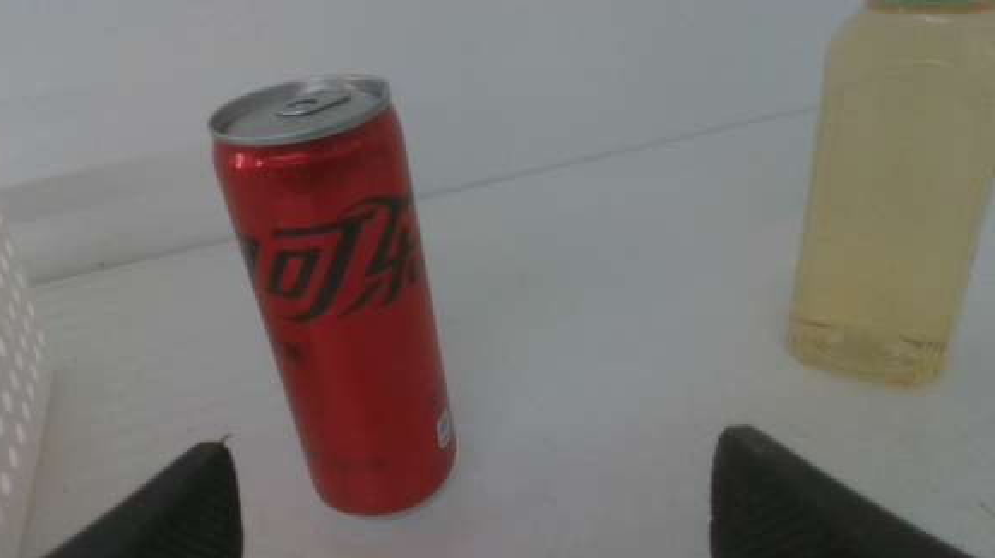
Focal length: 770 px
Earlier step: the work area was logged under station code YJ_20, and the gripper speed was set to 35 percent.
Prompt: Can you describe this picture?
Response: Two dark gripper fingers reach over a white surface where a red drink can and a clear bottle of pale yellow liquid stand, with part of a white perforated object at the left edge.

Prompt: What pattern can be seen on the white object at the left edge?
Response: It has rows of small round holes.

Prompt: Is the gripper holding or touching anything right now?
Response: No, nothing.

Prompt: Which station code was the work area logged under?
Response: YJ_20

Prompt: Work out how long the slim red soda can at pixel (x=338, y=295) is.
Response: 15.0cm.

Prompt: Measure the width of the slim red soda can at pixel (x=338, y=295) from the image.
Response: 5.1cm.

Prompt: The yellow juice bottle at pixel (x=898, y=182) is how far from the slim red soda can at pixel (x=338, y=295)?
Response: 19.9cm.

Prompt: From the camera, how far is the yellow juice bottle at pixel (x=898, y=182)?
Response: 27.2cm.

